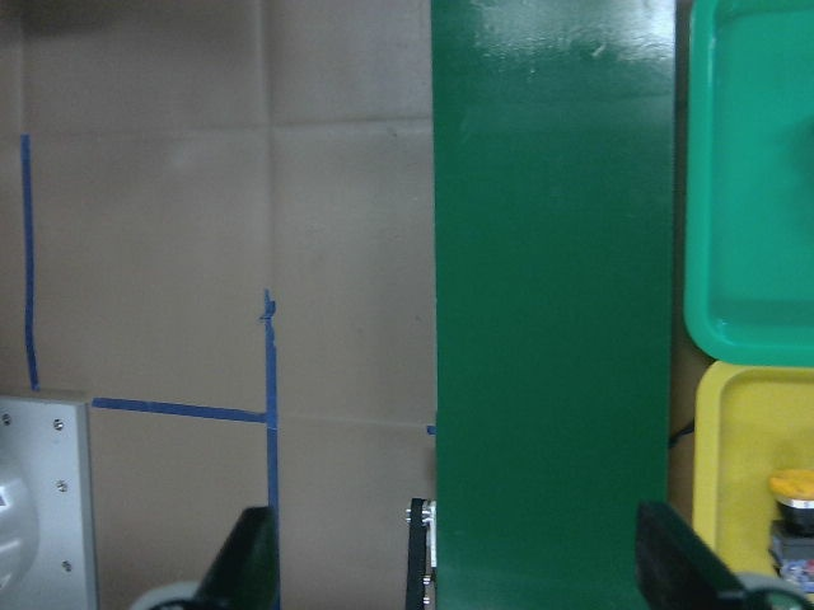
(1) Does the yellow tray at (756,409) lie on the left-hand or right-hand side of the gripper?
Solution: For the yellow tray at (756,409), it's right.
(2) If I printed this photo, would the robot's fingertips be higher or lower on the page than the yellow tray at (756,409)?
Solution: The robot's fingertips are lower in the photo.
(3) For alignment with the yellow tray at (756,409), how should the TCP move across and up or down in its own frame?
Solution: Move 9.2 inches to the right and 1.6 inches down.
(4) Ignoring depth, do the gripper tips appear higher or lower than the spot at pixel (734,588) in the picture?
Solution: In the picture, the gripper tips appear higher than the spot at pixel (734,588).
